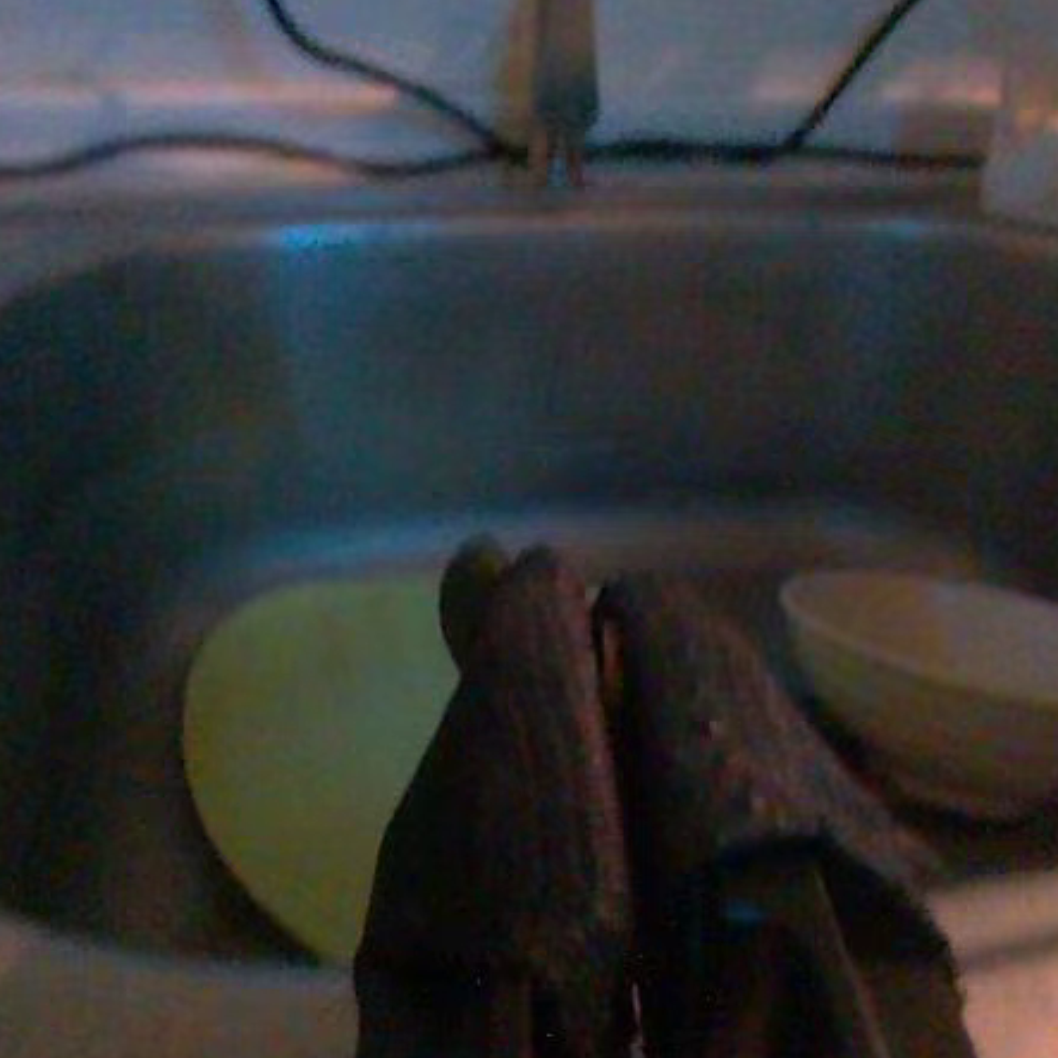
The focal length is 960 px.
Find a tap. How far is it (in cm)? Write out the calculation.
Location: (564, 70)
Edges: (533, 70), (595, 72)
Span in the image = √((595 - 533)² + (72 - 70)²) = 62 px
Physical span ≈ 2.7 cm
Depth = focal length × physical span / span in the image = 960 × 2.7 / 62 = 41.8 cm
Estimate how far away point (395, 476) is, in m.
0.441
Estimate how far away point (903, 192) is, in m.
0.472
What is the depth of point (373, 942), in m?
0.061
